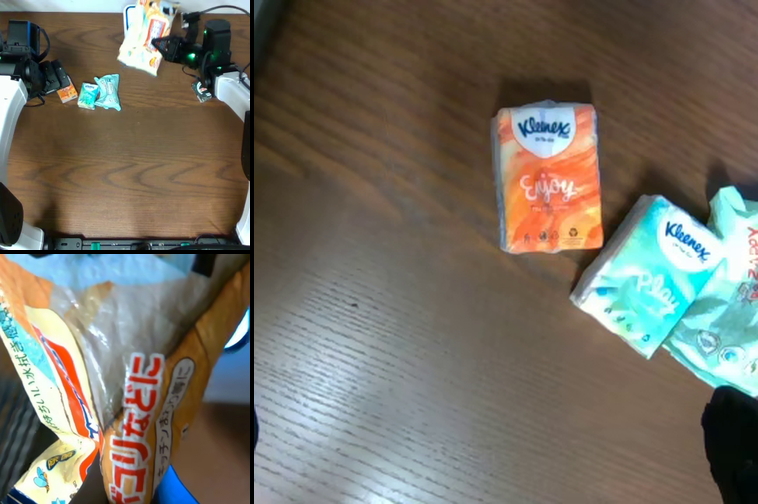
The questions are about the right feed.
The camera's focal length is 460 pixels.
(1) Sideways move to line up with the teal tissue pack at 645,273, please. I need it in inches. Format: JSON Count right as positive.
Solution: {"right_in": 3.5}
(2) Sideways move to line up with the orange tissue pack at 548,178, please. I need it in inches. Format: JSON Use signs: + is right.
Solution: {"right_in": 1.5}
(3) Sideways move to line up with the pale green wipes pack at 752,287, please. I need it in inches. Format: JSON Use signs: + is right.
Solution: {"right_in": 5.9}
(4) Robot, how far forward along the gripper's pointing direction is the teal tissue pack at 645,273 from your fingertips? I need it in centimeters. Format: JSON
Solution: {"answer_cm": 14.0}
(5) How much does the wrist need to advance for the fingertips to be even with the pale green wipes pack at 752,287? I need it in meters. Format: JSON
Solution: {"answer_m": 0.141}
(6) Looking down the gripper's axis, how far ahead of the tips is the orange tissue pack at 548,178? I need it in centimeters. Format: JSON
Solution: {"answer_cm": 15.4}
